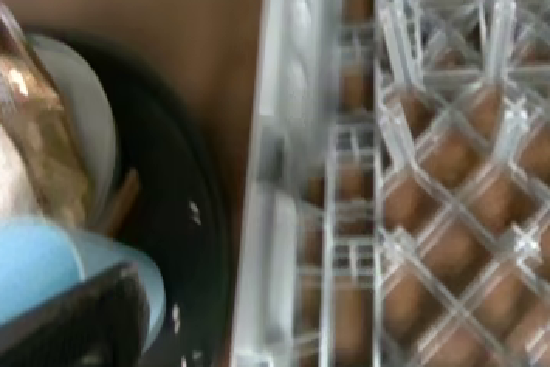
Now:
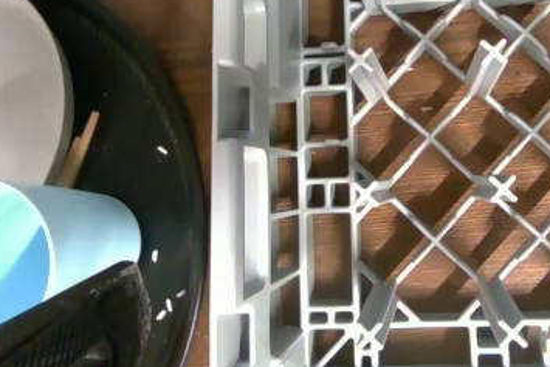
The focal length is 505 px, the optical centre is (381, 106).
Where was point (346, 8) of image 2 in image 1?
[377, 80]
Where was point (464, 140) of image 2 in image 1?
[488, 206]
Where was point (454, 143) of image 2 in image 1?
[479, 209]
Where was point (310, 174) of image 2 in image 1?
[336, 235]
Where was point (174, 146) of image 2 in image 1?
[207, 212]
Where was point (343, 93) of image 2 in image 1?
[371, 157]
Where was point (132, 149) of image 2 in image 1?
[167, 207]
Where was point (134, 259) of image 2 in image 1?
[157, 316]
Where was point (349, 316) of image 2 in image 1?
out of view
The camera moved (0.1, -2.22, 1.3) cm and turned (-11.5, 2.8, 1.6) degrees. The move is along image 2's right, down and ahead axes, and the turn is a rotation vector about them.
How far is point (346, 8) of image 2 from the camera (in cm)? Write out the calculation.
Same point in image 1: (377, 80)
Lens distortion: small
Without the rotation = (377, 80) rotated by (11.5, -2.8, -1.6) degrees = (349, -24)
Shift in y = -24 - 8 = -32 px
Pixels from centre = -24 - 106 = -130 px
Depth = (focal length * move down - pixels from centre * move ahead) / shift = (505 * (-2.22) - (-130) * 1.3) / (-32) = (-1121.1 - (-169)) / (-32) = -952.1 / (-32) = 29.8 cm
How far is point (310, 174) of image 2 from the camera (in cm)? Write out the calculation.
Same point in image 1: (336, 235)
Lens distortion: small
Without the rotation = (336, 235) rotated by (11.5, -2.8, -1.6) degrees = (315, 133)
Shift in y = 133 - 174 = -41 px
Pixels from centre = 133 - 106 = 27 px
Depth = (focal length * move down - pixels from centre * move ahead) / shift = (505 * (-2.22) - 27 * 1.3) / (-41) = (-1121.1 - 35.1) / (-41) = -1156.2 / (-41) = 28.2 cm
